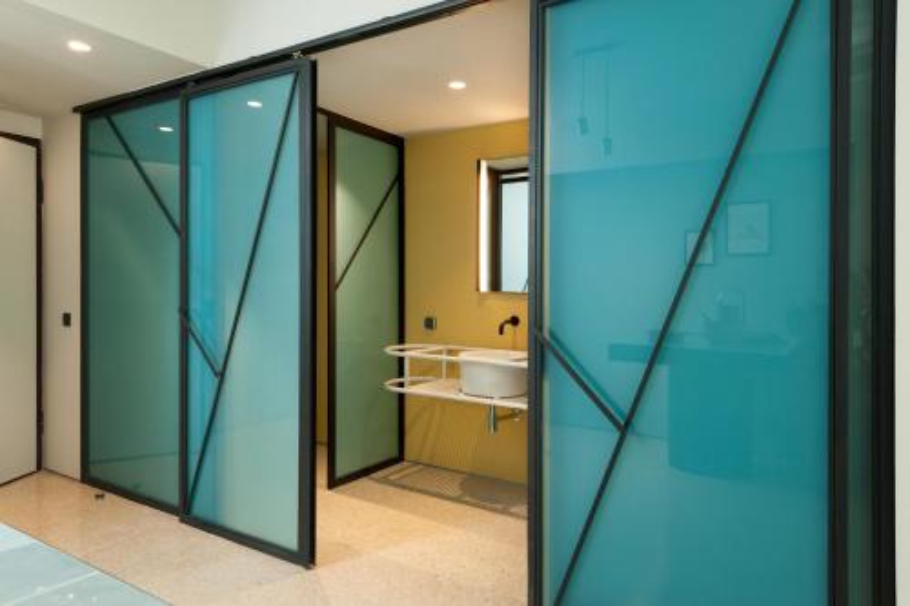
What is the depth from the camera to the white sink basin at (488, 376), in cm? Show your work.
Opposite edges: (459, 373), (527, 373)
True size parallel to the image plane ~ 36.0 cm
Size in the image = 527 - 459 = 68 px
Focal length ~ 610 px
Distance = focal length * true size / size in the image = 610 * 36.0 / 68 = 322.9 cm
